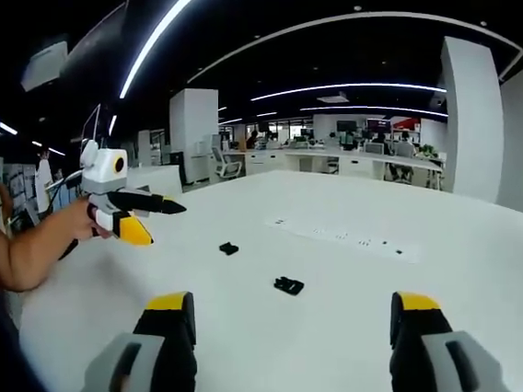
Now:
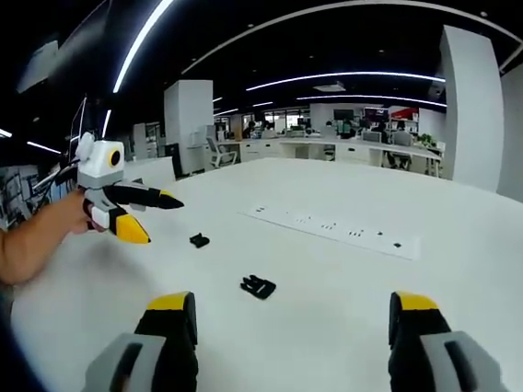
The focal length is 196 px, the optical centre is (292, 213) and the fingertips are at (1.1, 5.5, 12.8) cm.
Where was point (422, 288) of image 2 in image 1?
[424, 290]
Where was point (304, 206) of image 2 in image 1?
[314, 216]
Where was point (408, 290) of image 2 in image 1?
[409, 290]
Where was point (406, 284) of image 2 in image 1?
[408, 287]
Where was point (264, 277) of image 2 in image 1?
[291, 279]
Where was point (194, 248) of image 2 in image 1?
[223, 256]
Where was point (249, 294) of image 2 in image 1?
[271, 295]
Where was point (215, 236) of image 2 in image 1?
[242, 245]
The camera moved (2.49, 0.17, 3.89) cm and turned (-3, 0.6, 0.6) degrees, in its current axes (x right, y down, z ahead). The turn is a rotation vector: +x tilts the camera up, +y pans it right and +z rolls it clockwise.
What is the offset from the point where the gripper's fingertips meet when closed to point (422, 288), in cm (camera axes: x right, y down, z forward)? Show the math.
Match in image 1: (424, 290)
Lens distortion: too large to triangulate
Depth ≈ 15.4 cm
Right of the camera ≈ 12.9 cm
Down from the camera ≈ 7.5 cm
Offset = (right, down, depth) - fingertips = (12.9, 7.5, 15.4) - (1.1, 5.5, 12.8) = (11.8, 2.0, 2.6) cm
Would closing now pinch that exact spot? no
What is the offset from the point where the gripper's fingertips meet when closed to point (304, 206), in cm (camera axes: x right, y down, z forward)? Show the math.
Match in image 1: (314, 216)
Lens distortion: small
Without the rotation = (314, 216) rotated by (3, -0.6, -0.6) degrees = (312, 206)
Disparity in x = 312 - 304 = 8 px, too small to triangulate
Depth ≈ 35.8 cm
Right of the camera = (x - centre x) · depth / focal length = (304 - 292) · 35.8 / 196 = 2.2 cm
Down from the camera = (y - centre y) · depth / focal length = (206 - 213) · 35.8 / 196 = -1.3 cm
Offset = (right, down, depth) - fingertips = (2.2, -1.3, 35.8) - (1.1, 5.5, 12.8) = (1.1, -6.8, 23.0) cm
Would closing now pinch that exact spot? no
